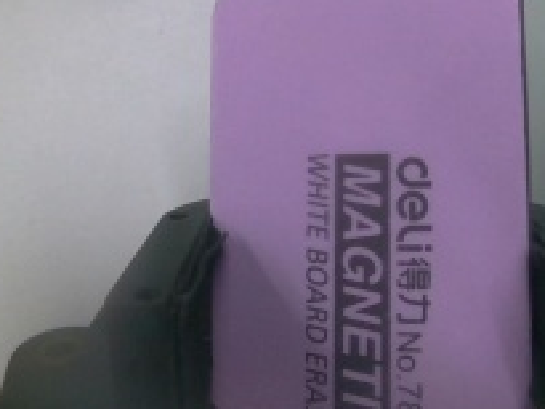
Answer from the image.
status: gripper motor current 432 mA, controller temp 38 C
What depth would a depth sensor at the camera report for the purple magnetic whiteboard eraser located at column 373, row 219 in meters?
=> 0.086 m or so.
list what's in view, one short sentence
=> A purple deli whiteboard eraser, black gripper jaws and a plain pale background are in view.
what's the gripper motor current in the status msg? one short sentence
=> The gripper motor current is 432 mA.
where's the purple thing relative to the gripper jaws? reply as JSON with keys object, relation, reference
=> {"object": "purple thing", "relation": "between", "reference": "gripper jaws"}
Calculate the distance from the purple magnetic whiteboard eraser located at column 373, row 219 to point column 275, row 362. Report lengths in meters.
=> It's about 0.027 m.
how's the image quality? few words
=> Dim, low-res and slightly soft.
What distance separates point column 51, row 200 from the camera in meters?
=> Depth: 0.186 m.
